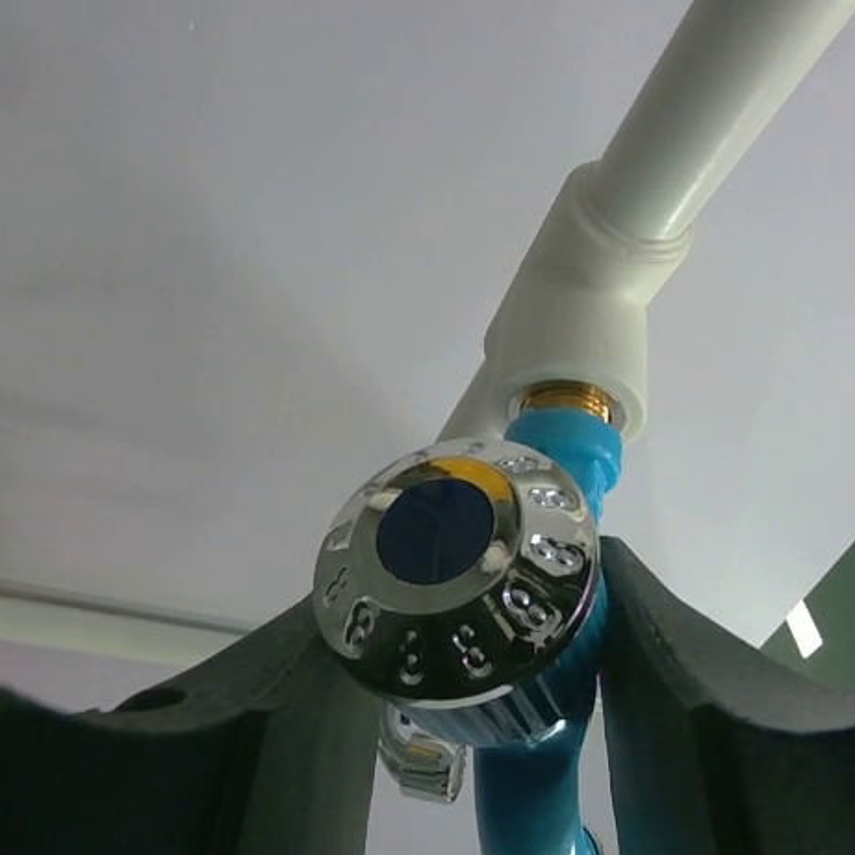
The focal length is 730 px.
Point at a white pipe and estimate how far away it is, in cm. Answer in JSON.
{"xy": [737, 56], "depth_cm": 12.8}
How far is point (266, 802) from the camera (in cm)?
7.0
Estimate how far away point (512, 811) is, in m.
0.123
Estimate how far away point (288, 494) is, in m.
0.706
